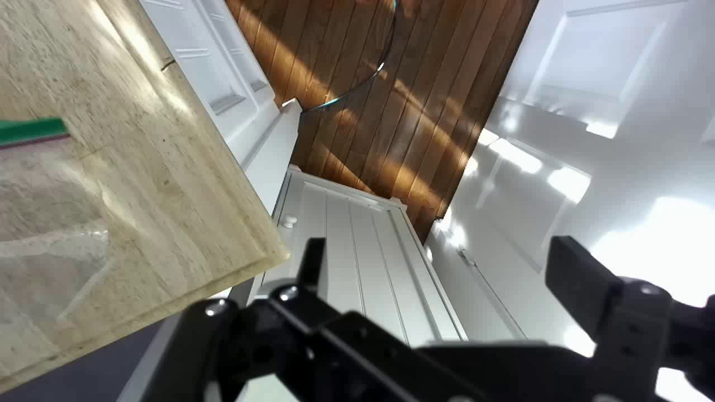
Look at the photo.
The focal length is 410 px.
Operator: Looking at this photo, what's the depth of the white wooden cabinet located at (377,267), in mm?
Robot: 899 millimeters
